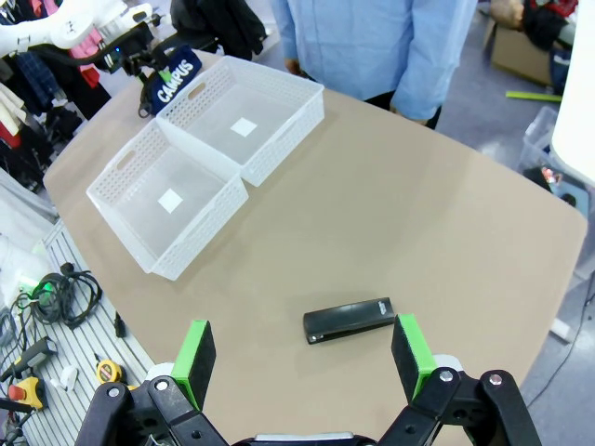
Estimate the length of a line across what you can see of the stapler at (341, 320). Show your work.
Actual size: about 11.3 cm
Opposite edges: (304, 329), (392, 308)
Size in the image = sqrt((392 - 304)^2 + (329 - 308)^2) = 90 px
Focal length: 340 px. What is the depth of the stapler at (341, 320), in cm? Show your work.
Distance from the camera = focal length * actual size / size in the image = 340 * 11.3 / 90 = 42.7 cm
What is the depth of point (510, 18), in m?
1.366
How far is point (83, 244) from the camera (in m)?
0.631
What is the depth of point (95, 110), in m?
1.712
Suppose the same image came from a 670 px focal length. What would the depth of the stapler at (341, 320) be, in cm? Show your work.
Distance from the camera = focal length * actual size / size in the image = 670 * 11.3 / 90 = 84.1 cm
